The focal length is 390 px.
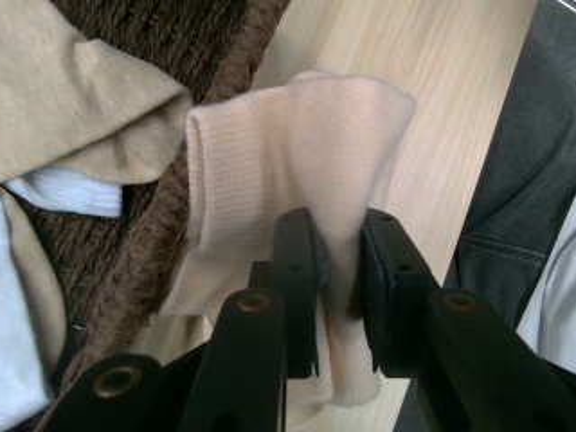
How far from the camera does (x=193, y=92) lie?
0.656ft

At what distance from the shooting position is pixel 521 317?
325 millimetres

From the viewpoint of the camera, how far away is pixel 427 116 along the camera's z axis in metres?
0.24

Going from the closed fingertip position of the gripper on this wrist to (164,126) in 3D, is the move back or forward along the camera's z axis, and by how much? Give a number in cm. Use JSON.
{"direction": "forward", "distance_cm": 7.0}

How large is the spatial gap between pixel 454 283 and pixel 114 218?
0.28 m

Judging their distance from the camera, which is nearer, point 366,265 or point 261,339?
point 261,339

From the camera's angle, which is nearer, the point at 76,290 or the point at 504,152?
the point at 76,290

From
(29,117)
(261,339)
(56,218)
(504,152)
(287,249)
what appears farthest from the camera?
(504,152)

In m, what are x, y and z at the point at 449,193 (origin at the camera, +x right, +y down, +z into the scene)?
(0.102, -0.014, 0.245)

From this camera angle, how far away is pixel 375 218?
10.6cm

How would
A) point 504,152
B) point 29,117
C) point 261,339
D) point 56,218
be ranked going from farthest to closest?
point 504,152 → point 56,218 → point 29,117 → point 261,339

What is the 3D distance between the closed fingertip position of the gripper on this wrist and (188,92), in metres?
0.11

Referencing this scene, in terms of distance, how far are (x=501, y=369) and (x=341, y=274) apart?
0.180ft

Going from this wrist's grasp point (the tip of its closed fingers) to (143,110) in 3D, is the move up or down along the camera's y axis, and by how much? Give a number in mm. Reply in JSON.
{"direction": "up", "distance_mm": 54}

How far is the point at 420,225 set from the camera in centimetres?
23.8

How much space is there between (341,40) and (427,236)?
0.13 meters

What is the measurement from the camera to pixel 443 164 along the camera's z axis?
0.803ft

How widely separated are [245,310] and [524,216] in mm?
349

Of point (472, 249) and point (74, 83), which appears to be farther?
point (472, 249)

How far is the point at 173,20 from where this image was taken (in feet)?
0.66

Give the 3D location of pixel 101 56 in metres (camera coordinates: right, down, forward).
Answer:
(-0.080, -0.068, 0.169)

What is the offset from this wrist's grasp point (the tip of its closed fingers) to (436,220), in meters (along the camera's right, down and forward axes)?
(0.081, -0.005, 0.128)

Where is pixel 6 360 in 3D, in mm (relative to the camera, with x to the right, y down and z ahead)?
(-114, 59, 160)

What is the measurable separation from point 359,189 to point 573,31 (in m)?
1.33

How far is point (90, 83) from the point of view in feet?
0.55

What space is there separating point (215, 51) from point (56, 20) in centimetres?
7.2

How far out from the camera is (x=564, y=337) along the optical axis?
290 mm
